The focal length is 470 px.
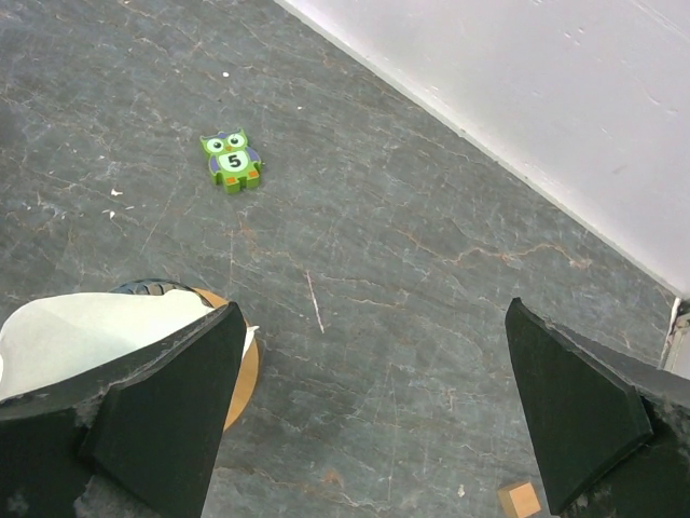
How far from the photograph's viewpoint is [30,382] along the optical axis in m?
0.245

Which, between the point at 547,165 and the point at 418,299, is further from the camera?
the point at 547,165

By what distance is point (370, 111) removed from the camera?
0.605 meters

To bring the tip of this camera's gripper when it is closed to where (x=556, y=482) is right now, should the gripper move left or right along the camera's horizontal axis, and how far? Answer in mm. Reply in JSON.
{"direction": "right", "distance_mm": 40}

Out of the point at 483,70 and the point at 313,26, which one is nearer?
the point at 483,70

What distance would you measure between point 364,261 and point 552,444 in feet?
1.340

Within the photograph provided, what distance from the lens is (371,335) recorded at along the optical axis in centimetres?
48.0

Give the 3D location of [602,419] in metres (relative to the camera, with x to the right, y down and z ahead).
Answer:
(0.048, 0.030, 0.083)

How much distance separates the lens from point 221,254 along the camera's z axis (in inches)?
19.10

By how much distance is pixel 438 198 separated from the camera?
56.8 cm

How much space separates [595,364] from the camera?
88 mm

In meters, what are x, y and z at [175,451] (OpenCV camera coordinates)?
(-0.036, 0.041, 0.102)

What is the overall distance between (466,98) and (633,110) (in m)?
0.202

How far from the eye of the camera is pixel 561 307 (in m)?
0.541

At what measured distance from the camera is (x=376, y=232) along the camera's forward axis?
1.741ft

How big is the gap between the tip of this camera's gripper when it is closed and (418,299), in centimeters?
36.5

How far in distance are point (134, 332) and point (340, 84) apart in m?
0.466

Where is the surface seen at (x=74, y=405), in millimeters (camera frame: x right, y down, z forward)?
(-41, 22, 74)

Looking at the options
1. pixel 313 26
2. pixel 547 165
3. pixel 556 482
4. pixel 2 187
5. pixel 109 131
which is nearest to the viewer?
pixel 556 482

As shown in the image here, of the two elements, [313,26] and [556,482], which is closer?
[556,482]

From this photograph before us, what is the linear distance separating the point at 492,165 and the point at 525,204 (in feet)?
0.224

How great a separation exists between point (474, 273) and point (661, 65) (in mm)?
283

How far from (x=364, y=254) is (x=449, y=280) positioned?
10.1cm

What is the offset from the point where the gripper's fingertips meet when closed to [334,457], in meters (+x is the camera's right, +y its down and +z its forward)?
(-0.018, 0.163, 0.275)

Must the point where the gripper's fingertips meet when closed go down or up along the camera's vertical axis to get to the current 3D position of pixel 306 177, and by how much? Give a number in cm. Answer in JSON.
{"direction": "up", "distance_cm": 11.1}

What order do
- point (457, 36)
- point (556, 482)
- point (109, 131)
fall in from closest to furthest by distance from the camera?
point (556, 482) < point (109, 131) < point (457, 36)

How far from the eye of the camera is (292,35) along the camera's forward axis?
2.080 ft
